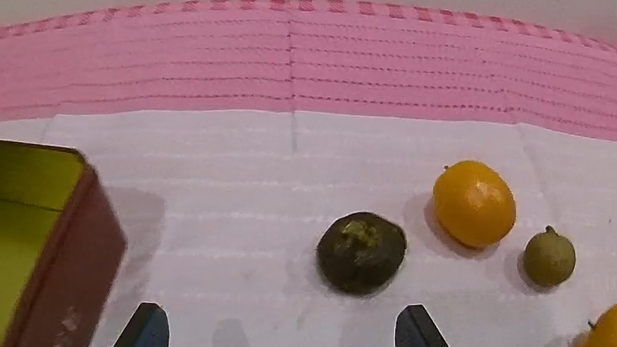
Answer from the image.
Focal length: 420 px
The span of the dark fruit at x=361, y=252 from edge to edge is thirty-three millimetres.
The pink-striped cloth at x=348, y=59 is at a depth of two hundred seventy-nine millimetres.
